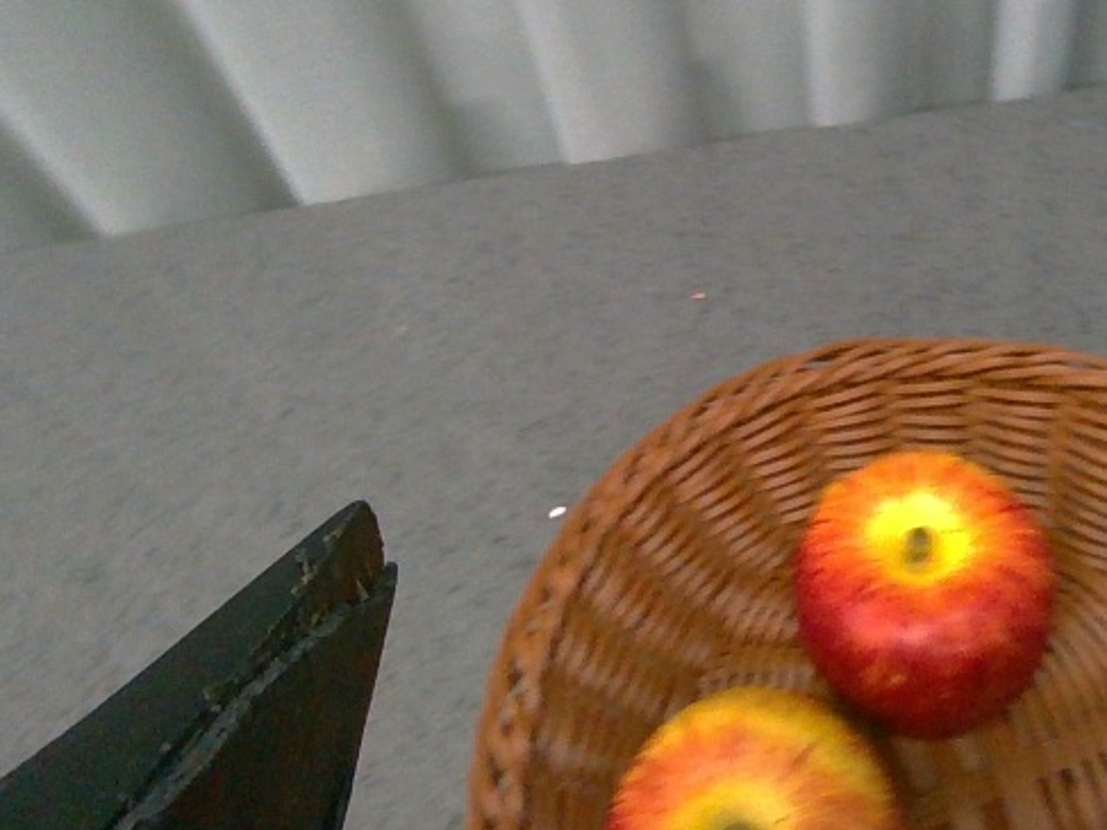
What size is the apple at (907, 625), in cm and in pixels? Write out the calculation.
Real span: about 7.0 cm
Edges: (864, 712), (985, 470)
Apparent span = sqrt((985 - 864)^2 + (712 - 470)^2) = 271 px
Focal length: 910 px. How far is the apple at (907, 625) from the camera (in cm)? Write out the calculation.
Depth = focal length * real span / apparent span = 910 * 7.0 / 271 = 23.5 cm
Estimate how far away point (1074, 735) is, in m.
0.254
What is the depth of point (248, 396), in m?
0.434
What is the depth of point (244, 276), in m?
0.504
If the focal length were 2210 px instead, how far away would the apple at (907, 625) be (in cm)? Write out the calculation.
Depth = focal length * real span / apparent span = 2210 * 7.0 / 271 = 57.1 cm
